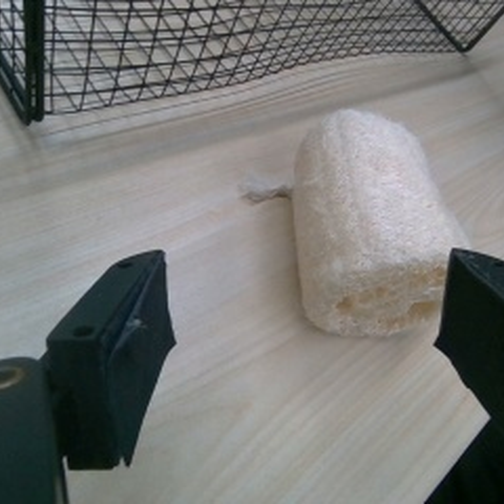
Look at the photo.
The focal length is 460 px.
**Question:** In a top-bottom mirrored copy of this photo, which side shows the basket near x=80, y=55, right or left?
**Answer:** left

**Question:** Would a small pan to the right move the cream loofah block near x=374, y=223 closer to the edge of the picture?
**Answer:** no

